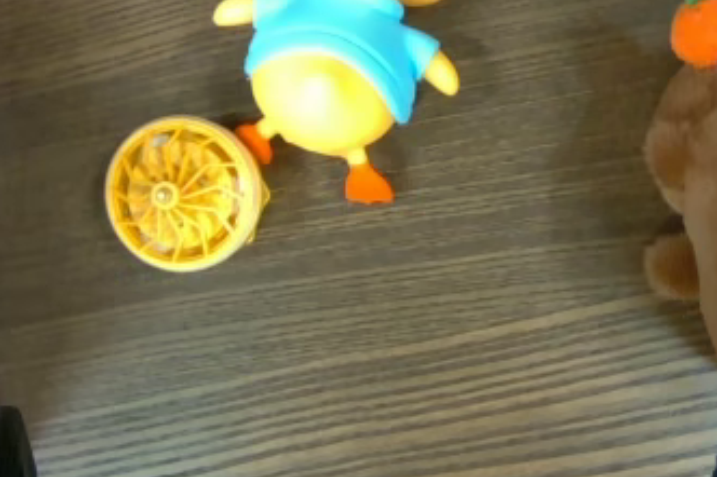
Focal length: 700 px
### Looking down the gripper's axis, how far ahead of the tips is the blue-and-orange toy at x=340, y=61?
around 12.6 cm

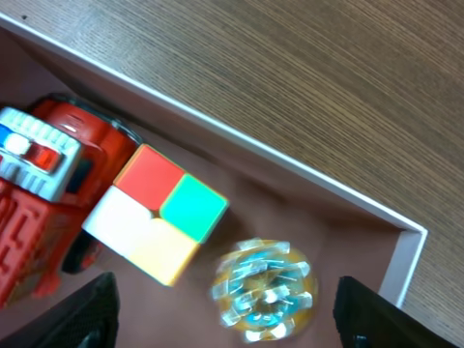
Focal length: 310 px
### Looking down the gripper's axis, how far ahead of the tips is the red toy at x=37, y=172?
around 4.5 cm

